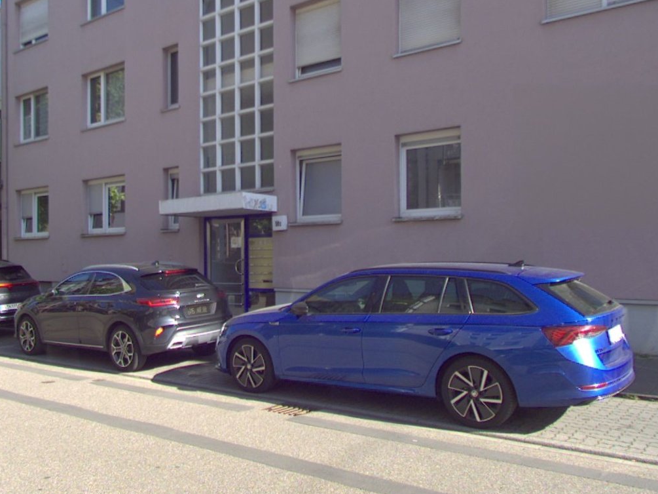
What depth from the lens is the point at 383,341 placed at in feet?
21.9

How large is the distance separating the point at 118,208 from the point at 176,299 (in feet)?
34.0

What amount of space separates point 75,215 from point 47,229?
3757 millimetres

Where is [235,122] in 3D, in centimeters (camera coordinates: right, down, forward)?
(-223, -287, 1530)

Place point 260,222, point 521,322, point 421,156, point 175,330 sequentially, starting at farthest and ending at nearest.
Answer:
point 260,222 → point 421,156 → point 175,330 → point 521,322

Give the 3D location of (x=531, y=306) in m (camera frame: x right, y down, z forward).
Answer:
(1.74, 0.51, 6.06)

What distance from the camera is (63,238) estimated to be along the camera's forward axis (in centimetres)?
1691

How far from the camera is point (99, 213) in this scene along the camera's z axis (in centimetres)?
1639

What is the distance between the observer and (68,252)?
16.8 m

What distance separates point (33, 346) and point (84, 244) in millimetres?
6569

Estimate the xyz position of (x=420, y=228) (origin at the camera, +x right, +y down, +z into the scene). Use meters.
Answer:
(1.48, -0.31, 11.33)

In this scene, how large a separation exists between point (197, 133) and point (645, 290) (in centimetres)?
902

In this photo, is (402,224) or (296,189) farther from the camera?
(296,189)

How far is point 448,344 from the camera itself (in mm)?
6321

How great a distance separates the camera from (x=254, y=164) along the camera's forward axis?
13420 mm

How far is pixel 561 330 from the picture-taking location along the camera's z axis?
5912 mm

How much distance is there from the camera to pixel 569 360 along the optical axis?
5844mm

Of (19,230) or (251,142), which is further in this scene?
(19,230)

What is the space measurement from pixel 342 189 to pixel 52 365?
586 cm

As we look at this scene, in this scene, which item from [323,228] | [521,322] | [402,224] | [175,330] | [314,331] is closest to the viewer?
[521,322]

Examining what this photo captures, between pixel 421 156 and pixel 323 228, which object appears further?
pixel 421 156

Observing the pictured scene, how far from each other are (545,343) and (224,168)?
9.22 metres

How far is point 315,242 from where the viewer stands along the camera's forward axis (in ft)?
40.9
